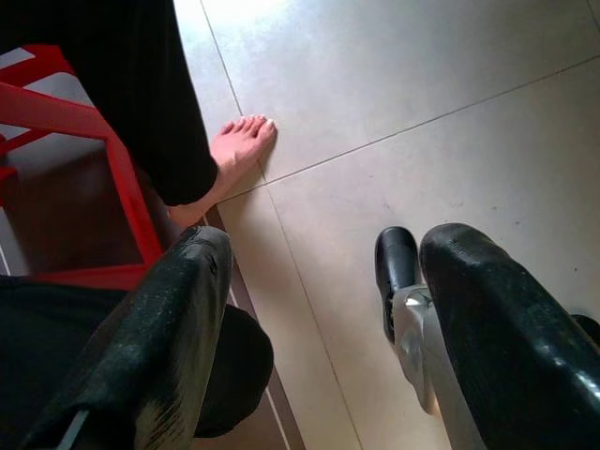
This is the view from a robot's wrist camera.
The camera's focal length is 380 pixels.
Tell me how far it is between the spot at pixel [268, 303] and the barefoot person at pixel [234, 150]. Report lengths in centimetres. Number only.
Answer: 27.5
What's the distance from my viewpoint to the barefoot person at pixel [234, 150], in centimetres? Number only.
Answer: 63.2
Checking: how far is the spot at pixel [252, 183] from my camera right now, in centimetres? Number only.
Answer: 68.4
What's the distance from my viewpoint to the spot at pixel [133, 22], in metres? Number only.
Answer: 0.273
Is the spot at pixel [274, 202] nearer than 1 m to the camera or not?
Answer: yes
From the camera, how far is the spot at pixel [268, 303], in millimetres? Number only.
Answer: 679
